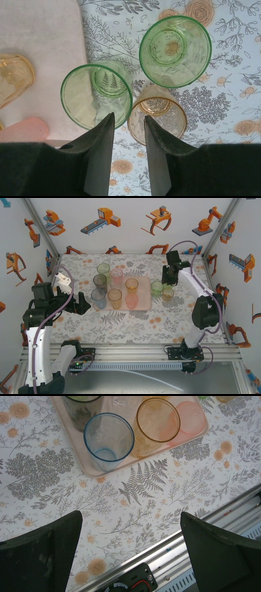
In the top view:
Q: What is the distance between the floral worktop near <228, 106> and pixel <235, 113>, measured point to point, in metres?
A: 0.019 metres
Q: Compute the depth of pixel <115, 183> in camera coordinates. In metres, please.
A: 0.356 metres
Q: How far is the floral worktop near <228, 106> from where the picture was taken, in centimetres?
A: 26.2 centimetres
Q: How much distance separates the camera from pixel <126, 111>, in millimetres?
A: 188 millimetres
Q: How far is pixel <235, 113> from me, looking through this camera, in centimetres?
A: 26.5 centimetres
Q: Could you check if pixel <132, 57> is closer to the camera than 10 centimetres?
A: No
